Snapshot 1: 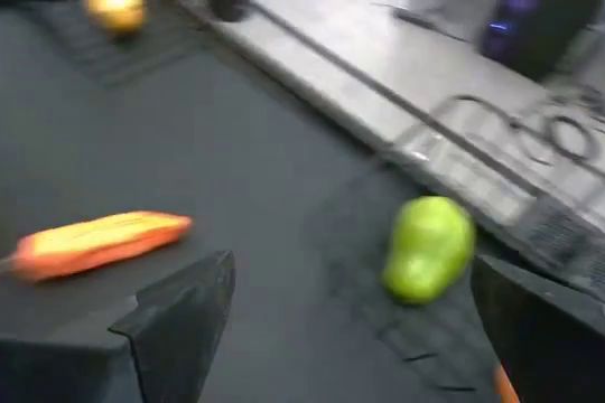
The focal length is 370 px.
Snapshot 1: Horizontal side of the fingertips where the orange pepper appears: left
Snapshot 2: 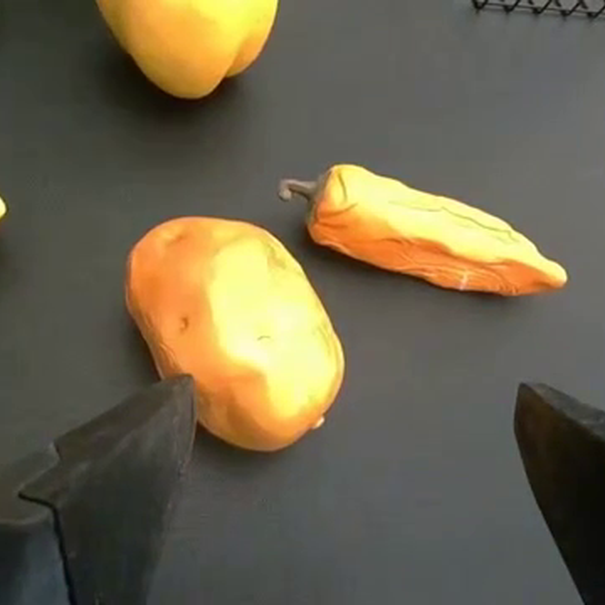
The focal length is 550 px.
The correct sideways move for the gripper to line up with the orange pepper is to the right.
